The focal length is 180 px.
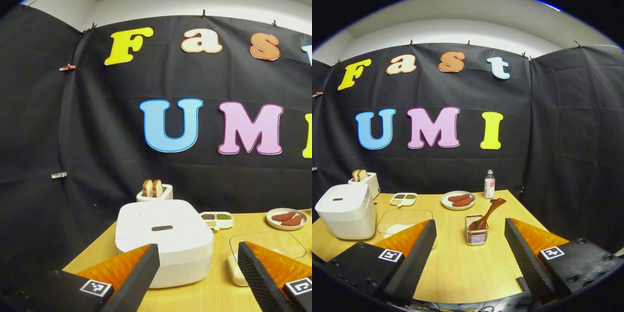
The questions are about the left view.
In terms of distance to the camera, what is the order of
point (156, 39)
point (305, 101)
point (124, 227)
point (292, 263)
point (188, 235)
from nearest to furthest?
1. point (292, 263)
2. point (188, 235)
3. point (124, 227)
4. point (305, 101)
5. point (156, 39)

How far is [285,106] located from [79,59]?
1.296m

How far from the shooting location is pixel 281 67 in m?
0.699

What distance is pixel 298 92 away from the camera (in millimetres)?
681

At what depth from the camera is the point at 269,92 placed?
2.438 ft

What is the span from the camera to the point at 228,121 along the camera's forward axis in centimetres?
83.4

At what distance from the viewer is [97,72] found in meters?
0.960

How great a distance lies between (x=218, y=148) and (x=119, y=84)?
69.3 cm

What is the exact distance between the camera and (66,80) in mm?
961

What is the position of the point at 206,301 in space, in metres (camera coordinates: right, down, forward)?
(0.094, 0.397, 0.284)

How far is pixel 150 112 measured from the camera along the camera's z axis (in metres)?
0.941

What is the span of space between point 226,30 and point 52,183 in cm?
140.8

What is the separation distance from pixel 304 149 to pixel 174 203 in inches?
29.92

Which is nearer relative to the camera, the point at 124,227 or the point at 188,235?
the point at 188,235

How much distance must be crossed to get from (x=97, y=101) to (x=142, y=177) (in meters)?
0.557

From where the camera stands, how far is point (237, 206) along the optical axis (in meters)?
0.828

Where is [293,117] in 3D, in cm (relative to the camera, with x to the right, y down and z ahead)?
(70.7, -24.9, 72.0)

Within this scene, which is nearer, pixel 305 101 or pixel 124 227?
pixel 124 227

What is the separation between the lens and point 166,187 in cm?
87.3

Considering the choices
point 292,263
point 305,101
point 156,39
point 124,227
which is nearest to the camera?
point 292,263

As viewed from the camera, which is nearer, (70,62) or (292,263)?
(292,263)

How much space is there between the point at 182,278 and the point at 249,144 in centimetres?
74.4

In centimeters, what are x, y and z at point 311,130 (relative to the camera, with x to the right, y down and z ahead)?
(81.4, -17.9, 68.2)
